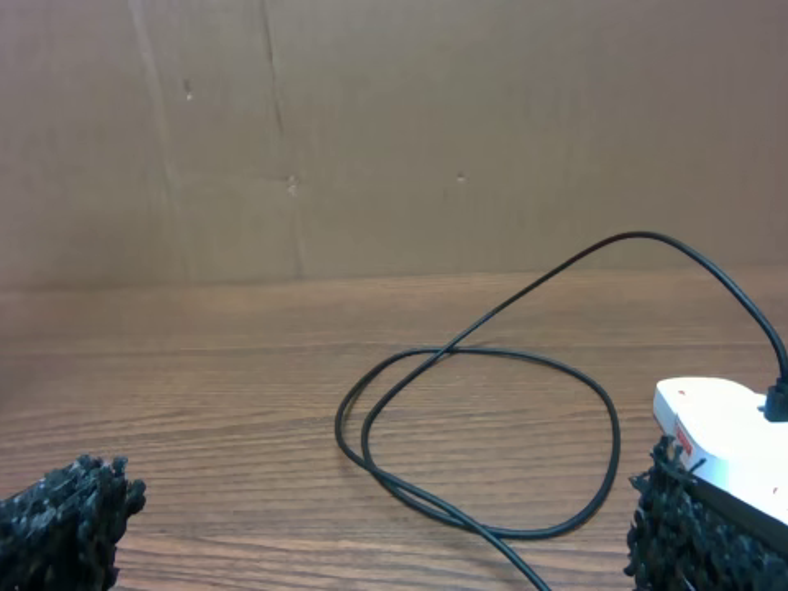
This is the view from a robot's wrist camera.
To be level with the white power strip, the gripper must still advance 5.5 inches.
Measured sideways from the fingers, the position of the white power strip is 7.5 inches to the right.
